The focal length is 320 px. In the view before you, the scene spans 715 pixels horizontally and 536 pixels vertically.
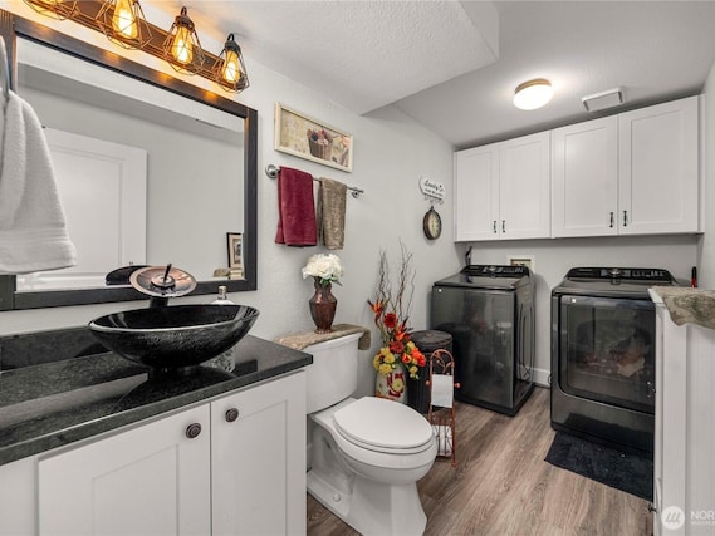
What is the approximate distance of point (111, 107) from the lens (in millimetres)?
1238

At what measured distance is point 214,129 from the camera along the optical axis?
1.50 m

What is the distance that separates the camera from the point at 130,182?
1281 mm

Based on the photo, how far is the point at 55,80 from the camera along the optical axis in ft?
3.73

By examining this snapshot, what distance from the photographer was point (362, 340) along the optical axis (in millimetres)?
1856

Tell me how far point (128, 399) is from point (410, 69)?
178 centimetres

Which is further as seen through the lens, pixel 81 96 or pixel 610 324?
pixel 610 324

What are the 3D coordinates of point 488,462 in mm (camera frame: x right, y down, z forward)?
(782, 1157, 1854)

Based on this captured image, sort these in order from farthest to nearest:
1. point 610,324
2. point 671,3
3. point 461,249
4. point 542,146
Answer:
point 461,249 > point 542,146 > point 610,324 > point 671,3

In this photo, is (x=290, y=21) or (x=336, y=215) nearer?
(x=290, y=21)

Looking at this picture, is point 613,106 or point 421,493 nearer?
point 421,493

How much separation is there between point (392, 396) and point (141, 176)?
1816mm

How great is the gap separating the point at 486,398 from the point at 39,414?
8.25 ft

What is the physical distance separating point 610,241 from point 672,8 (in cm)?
165

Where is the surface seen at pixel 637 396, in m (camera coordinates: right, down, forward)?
(1.76, 0.80, 1.90)

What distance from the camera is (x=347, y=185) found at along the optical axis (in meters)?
2.07

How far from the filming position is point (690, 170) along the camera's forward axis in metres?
1.96

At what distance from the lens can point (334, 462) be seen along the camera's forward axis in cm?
171

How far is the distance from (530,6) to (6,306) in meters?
2.29

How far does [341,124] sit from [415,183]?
0.86 metres

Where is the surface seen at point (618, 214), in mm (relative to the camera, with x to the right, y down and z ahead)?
(1931, -397, 2246)

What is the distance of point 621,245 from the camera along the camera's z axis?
2479 millimetres

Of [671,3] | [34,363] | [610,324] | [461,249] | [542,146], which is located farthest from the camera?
[461,249]
